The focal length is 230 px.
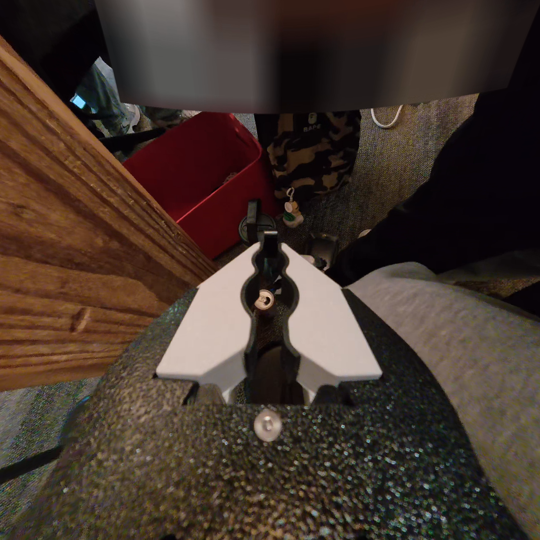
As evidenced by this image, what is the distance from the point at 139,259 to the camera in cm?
21.7

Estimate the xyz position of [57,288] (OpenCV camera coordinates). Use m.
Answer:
(-0.140, 0.012, 0.149)

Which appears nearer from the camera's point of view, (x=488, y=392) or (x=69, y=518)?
(x=69, y=518)

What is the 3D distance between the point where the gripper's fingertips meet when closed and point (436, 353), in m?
0.172

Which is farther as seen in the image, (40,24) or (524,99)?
(40,24)

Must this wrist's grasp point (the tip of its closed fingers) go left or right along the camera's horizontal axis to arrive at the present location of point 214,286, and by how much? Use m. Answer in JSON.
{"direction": "left", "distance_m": 0.024}

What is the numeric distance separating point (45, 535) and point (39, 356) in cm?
15.6

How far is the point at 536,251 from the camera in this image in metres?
0.343

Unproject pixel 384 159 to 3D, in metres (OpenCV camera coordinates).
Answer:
(0.458, -0.442, 0.910)

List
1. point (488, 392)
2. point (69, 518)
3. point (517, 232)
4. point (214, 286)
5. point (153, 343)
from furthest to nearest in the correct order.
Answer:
point (517, 232) → point (488, 392) → point (214, 286) → point (153, 343) → point (69, 518)

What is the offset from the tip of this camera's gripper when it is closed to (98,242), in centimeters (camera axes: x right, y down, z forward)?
(-13.0, -0.7, 1.9)

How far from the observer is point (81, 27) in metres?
0.577

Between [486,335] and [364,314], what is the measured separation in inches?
6.94

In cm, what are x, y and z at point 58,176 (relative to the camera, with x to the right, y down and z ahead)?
(-12.8, -5.6, 13.7)

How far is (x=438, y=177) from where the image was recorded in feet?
1.316

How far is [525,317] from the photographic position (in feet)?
0.619

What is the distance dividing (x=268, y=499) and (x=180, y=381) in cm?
3.5

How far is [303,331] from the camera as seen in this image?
7.8 centimetres

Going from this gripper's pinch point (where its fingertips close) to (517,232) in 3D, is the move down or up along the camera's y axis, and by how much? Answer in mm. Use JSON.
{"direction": "up", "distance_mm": 39}

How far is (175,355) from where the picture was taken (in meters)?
0.069

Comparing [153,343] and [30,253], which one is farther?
[30,253]

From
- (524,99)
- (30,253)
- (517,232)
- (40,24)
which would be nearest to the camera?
(30,253)

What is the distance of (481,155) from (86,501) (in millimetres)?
470

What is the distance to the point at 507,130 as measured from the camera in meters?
0.275

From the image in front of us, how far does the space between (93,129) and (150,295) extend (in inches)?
48.19

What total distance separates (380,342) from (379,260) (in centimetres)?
53.5

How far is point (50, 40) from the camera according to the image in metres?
0.531
